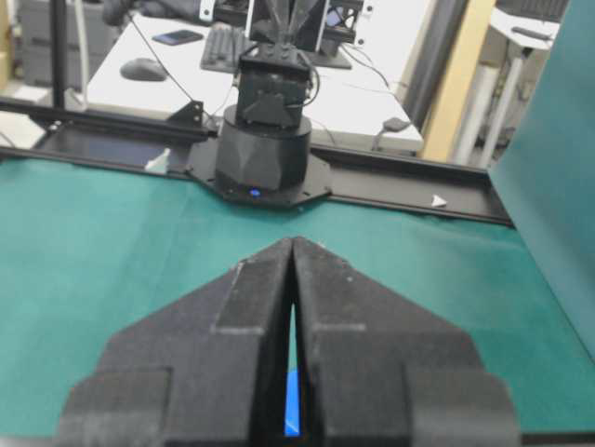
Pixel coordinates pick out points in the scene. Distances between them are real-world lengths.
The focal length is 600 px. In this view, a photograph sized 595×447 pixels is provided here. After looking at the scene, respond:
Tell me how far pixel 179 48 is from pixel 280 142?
27.72 inches

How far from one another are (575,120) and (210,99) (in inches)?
24.49

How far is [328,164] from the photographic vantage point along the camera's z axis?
2.854 feet

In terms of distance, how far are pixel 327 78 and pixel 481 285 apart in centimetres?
77.5

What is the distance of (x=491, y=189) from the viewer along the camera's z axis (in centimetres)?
93.0

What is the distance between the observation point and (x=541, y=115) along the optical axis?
765 millimetres

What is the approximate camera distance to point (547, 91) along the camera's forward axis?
75.6 cm

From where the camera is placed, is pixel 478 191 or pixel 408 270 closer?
pixel 408 270

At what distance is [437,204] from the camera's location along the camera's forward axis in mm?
846

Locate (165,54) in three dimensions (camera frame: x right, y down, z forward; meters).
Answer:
(-0.270, -0.372, 1.268)

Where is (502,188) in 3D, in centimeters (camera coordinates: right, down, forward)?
(29.6, -6.1, 85.5)

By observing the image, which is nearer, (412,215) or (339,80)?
(412,215)

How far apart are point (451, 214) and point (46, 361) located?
0.551m

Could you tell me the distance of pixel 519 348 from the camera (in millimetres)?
596

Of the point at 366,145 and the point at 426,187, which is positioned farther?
the point at 366,145

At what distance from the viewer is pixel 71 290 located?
54.9cm

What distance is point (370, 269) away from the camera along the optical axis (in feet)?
2.206

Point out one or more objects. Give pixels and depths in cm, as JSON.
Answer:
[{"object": "dark phone", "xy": [177, 37], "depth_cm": 140.1}, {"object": "keyboard", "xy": [218, 47], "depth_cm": 137.9}, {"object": "white desk", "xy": [186, 70], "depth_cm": 120.5}, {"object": "computer mouse", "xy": [144, 68], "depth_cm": 111.4}, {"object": "black metal rail", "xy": [446, 200], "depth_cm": 86.6}]
